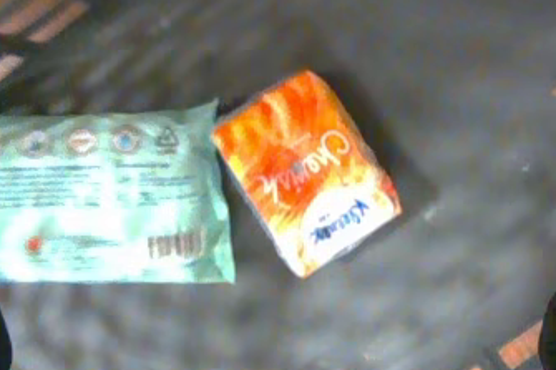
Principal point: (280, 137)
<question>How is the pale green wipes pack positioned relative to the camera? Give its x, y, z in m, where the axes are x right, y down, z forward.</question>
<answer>[-0.080, 0.027, 0.223]</answer>
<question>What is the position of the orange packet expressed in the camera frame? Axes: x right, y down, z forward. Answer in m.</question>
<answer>[0.014, 0.017, 0.224]</answer>
